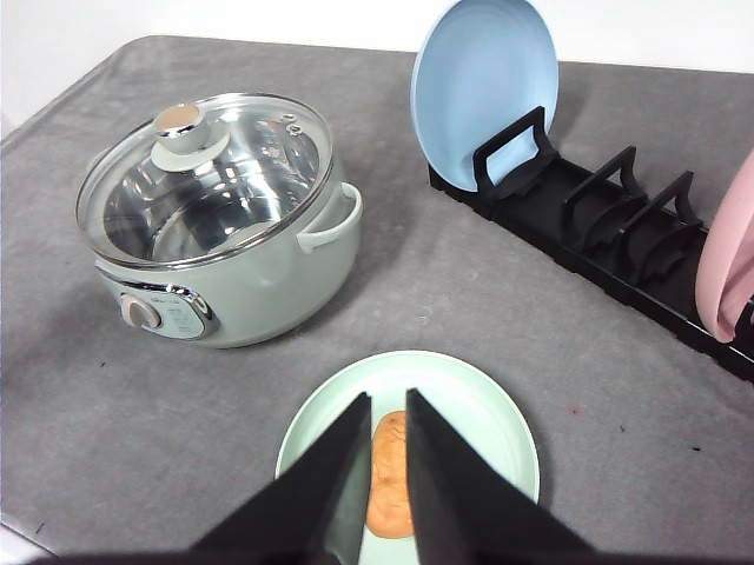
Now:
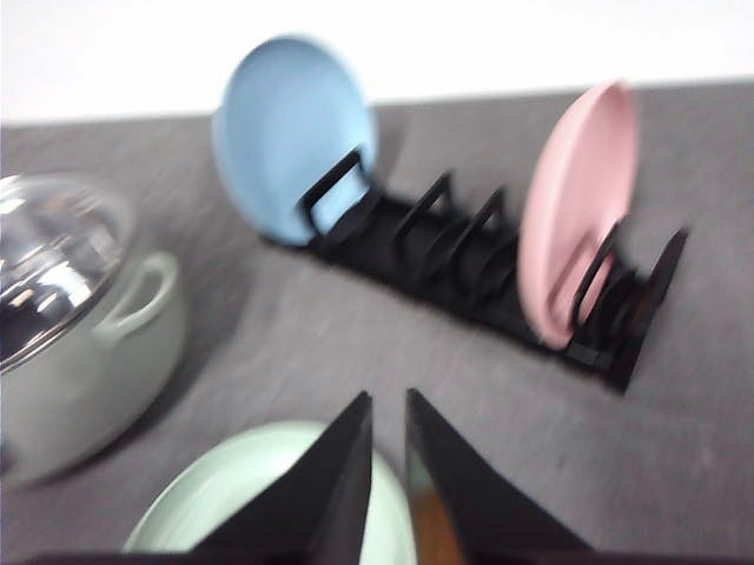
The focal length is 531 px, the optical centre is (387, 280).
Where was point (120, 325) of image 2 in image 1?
[314, 238]
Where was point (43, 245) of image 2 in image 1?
[253, 153]
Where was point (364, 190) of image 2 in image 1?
[536, 150]
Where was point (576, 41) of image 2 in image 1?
out of view
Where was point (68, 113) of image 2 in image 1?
[268, 34]
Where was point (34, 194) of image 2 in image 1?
[255, 111]
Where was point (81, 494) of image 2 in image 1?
[257, 368]
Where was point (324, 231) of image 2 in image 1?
[492, 183]
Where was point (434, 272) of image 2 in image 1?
[597, 243]
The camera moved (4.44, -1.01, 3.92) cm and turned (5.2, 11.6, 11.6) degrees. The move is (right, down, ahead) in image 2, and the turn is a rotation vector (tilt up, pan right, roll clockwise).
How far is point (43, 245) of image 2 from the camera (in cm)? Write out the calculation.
Match in image 1: (253, 153)
Lens distortion: small
With the camera's turn undone = (253, 153) rotated by (-5.2, -11.6, -11.6) degrees = (114, 237)
Shift in x = 114 - 43 = 71 px
Pixels from centre = 114 - 387 = -273 px
Depth = (focal length * move right - pixels from centre * move ahead) / shift = (531 * 4.44 - (-273) * 3.92) / 71 = (2357.64 - (-1070.16)) / 71 = 3427.8 / 71 = 48.3 cm
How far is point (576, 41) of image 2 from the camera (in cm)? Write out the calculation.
Match in image 1: out of view, so can't triangulate
Depth: about 70.8 cm
